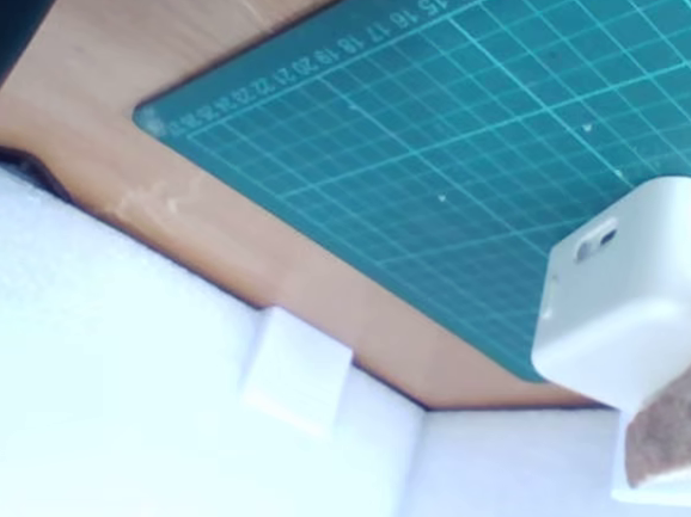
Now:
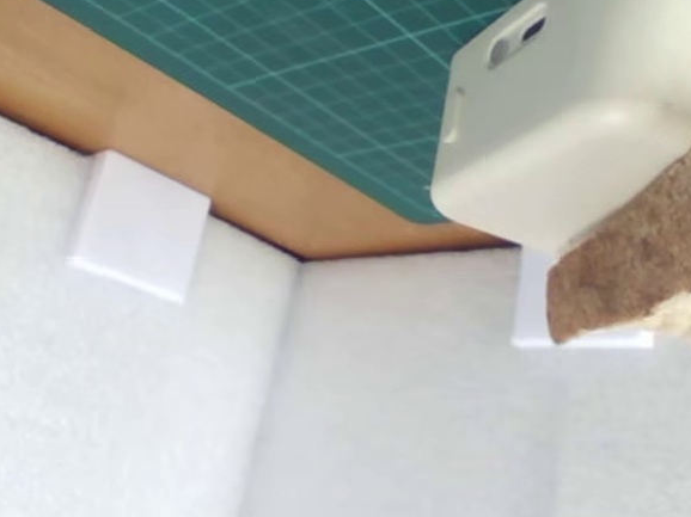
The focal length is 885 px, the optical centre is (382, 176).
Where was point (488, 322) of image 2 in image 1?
[589, 474]
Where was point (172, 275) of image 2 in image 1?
[321, 414]
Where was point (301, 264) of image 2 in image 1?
[426, 413]
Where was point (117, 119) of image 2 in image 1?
[285, 283]
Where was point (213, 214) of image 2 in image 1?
[354, 364]
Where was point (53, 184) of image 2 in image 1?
[232, 332]
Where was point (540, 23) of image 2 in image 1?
[613, 232]
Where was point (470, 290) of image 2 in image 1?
[576, 445]
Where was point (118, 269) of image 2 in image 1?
[277, 406]
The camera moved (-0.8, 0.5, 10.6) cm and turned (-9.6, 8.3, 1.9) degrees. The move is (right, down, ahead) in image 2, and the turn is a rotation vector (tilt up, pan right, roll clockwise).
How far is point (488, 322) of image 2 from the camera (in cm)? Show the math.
Same point in image 1: (589, 474)
Lens distortion: small
Corrected for the turn = (589, 474) rotated by (9.6, -8.3, -1.9) degrees = (458, 307)
Parallax in x = 458 - 488 = -30 px
Pixels from centre = 458 - 382 = 76 px
Depth = (focal length * move right - pixels from centre * move ahead) / parallax = (885 * (-0.8) - 76 * 10.6) / (-30) = (-708 - 805.6) / (-30) = -1513.6 / (-30) = 50.5 cm
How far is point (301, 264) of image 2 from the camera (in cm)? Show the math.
Same point in image 1: (426, 413)
Lens distortion: small
Corrected for the turn = (426, 413) rotated by (9.6, -8.3, -1.9) degrees = (303, 260)
Parallax in y = 260 - 264 = -4 px, too small to triangulate
Depth by eye ≈ 62.4 cm
